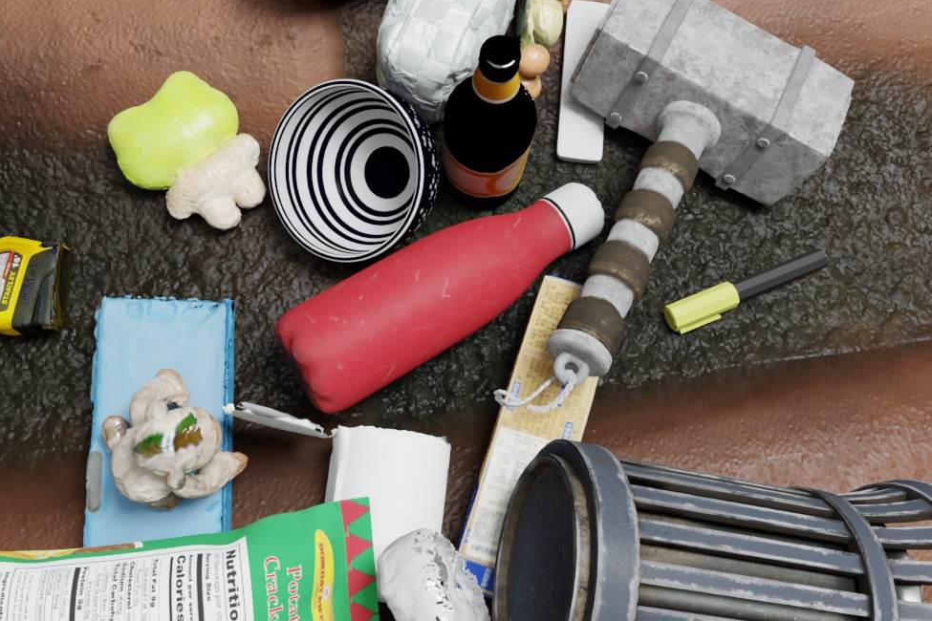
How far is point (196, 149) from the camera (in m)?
0.60
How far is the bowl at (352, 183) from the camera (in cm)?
60.5
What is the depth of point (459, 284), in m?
0.55
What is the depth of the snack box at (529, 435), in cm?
57.6
